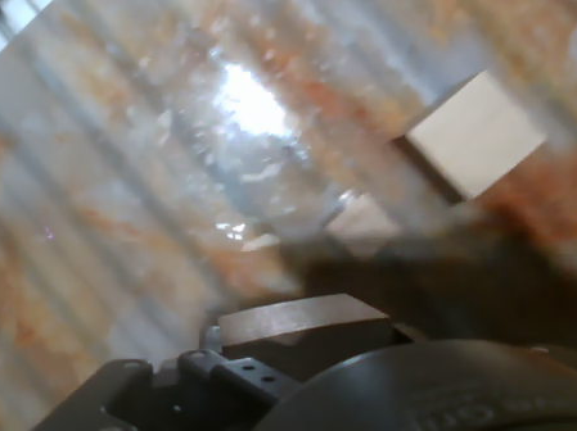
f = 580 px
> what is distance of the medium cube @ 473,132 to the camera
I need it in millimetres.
304mm
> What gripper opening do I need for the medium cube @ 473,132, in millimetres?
50mm
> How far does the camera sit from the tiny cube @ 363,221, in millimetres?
327mm
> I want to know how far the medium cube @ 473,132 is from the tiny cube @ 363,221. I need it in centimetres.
7.3cm
